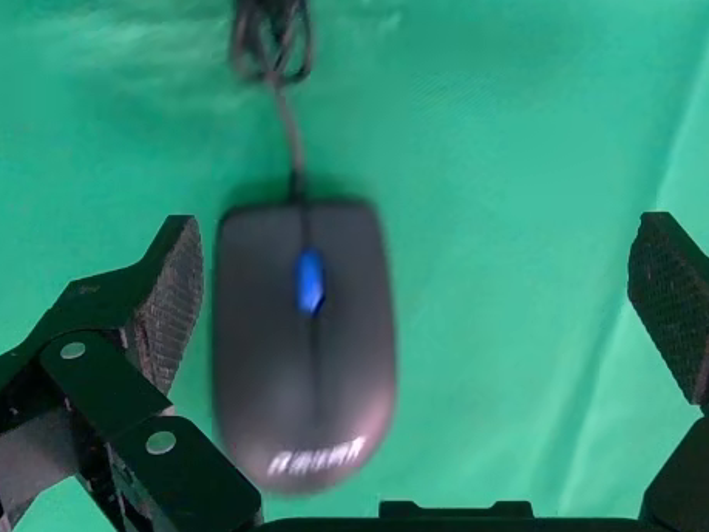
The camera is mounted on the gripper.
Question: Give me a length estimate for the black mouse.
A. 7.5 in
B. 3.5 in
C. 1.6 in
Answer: B

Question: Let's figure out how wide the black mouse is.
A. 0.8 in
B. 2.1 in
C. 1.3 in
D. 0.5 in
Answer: B

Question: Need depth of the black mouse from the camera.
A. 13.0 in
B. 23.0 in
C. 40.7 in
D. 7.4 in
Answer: D

